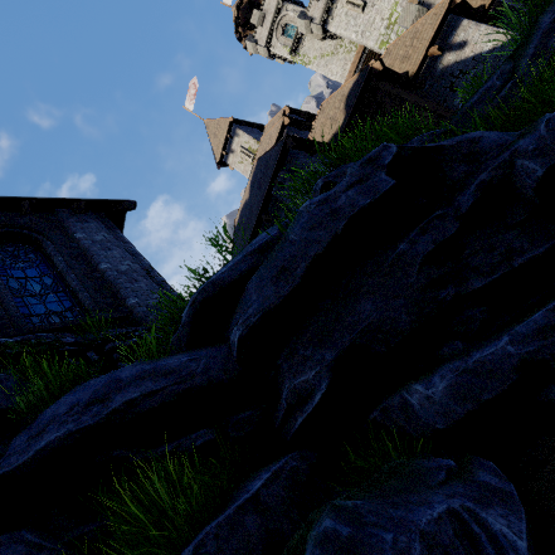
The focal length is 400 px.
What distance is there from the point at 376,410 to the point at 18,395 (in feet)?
14.0

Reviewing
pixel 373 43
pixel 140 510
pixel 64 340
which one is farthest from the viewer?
pixel 373 43

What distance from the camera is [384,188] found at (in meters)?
4.48

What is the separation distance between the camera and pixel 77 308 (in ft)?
29.3

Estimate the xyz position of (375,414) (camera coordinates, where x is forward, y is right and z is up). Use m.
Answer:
(4.55, 1.14, -1.61)

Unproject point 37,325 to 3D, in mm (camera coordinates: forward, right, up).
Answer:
(7646, -4701, -969)

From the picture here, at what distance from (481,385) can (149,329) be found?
22.4 feet

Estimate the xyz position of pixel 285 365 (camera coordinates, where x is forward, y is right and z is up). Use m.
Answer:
(4.52, 0.08, -1.03)

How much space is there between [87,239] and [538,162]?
32.8ft

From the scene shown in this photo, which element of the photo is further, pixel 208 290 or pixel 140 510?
pixel 208 290

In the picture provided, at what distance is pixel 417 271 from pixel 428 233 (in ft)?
1.54

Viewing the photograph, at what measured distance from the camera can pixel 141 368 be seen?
463 cm

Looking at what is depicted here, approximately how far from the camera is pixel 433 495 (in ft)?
8.24

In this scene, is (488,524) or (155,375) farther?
(155,375)

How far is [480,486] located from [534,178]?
3479 millimetres

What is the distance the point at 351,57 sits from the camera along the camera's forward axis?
45.4 meters

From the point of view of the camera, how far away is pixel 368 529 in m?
2.17

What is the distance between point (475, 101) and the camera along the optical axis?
752 cm

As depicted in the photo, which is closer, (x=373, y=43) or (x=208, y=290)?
(x=208, y=290)

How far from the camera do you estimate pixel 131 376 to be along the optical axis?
450 cm

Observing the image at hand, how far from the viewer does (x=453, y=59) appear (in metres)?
17.1

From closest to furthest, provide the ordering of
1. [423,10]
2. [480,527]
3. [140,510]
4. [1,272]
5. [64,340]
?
[480,527] < [140,510] < [64,340] < [1,272] < [423,10]

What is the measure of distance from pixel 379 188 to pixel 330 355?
1869 mm
